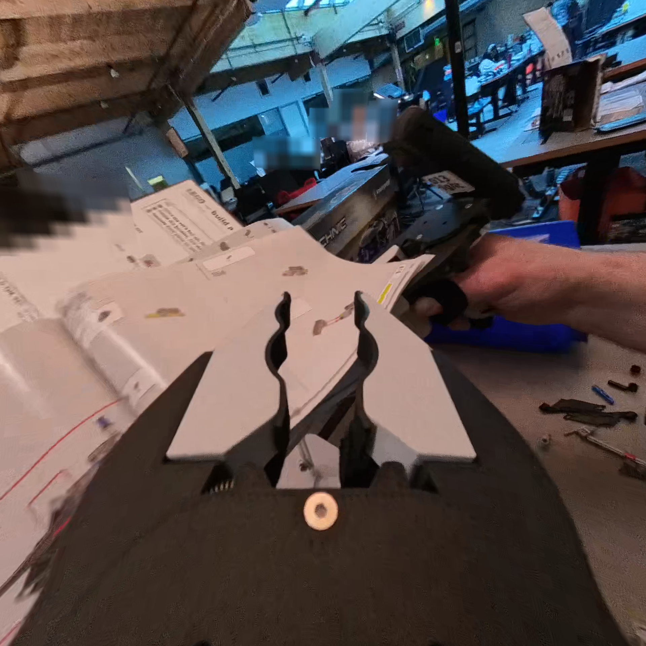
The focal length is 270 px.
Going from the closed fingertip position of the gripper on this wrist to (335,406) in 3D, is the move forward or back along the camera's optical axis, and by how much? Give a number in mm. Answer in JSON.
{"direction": "forward", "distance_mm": 297}

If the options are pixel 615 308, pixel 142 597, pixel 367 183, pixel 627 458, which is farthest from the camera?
pixel 367 183

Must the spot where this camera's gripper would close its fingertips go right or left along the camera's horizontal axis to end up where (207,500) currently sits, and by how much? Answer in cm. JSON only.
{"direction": "left", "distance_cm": 2.2}

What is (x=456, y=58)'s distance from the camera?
1.083 metres

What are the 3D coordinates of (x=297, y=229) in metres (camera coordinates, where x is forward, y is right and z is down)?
(0.335, -0.031, -0.116)

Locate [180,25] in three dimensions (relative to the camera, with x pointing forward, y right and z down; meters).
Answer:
(4.220, -2.224, -4.639)

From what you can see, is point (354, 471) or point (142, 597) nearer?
point (142, 597)

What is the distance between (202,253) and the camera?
11.17 inches

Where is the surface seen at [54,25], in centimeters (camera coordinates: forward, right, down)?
(337.0, -333.6, -369.6)

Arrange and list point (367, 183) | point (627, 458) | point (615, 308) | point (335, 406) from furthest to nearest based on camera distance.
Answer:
point (367, 183) > point (335, 406) > point (627, 458) > point (615, 308)

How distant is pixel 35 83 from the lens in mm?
3993

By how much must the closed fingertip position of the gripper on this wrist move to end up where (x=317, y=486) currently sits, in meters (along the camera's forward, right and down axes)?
(0.200, -0.007, 0.227)

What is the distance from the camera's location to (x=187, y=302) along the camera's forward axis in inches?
9.24

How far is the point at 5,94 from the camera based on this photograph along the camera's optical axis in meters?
3.878

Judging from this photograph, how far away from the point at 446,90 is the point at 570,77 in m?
4.013

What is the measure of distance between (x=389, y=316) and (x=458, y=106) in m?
1.516

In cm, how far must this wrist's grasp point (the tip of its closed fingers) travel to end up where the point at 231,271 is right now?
15.4

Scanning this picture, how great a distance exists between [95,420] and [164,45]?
679.1cm

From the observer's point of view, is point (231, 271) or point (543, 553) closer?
point (543, 553)

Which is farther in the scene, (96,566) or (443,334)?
(443,334)

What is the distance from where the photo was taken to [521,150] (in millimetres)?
1364

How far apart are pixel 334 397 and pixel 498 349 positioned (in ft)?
1.064

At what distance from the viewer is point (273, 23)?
16.283 feet

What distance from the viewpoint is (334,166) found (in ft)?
12.262

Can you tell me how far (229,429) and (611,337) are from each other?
0.981 ft

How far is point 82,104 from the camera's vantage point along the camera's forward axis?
15.621ft

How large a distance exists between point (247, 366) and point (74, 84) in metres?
7.023
